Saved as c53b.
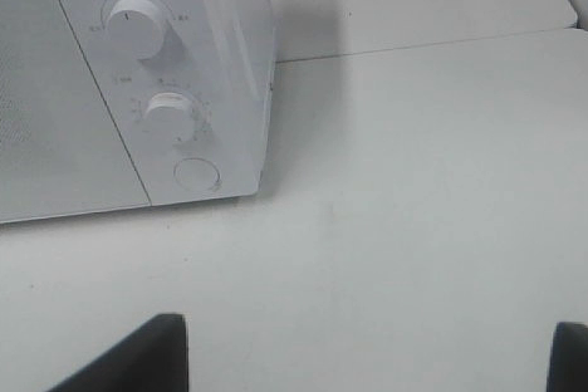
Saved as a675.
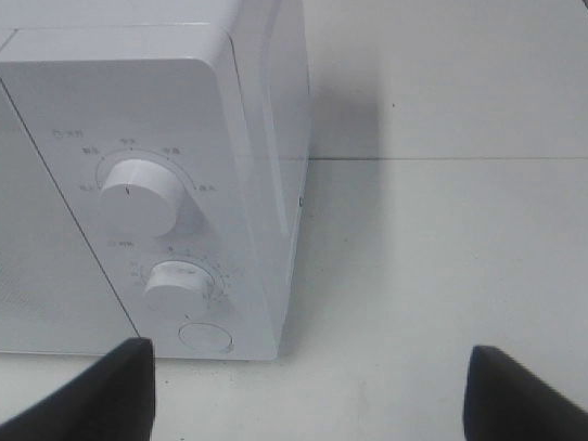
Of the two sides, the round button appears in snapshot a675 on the left.
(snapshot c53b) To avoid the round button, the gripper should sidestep right.
